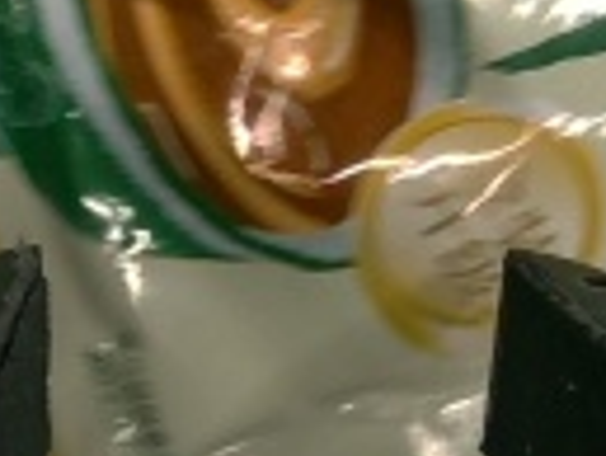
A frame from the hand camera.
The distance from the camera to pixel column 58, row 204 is 3.8 in.
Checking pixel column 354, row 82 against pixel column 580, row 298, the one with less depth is pixel column 580, row 298.
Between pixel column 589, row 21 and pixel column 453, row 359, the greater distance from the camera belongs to pixel column 589, row 21.
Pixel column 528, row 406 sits 3.7 in from the camera.
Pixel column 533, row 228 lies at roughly 4.2 in from the camera.
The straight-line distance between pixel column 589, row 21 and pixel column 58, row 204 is 2.6 in.
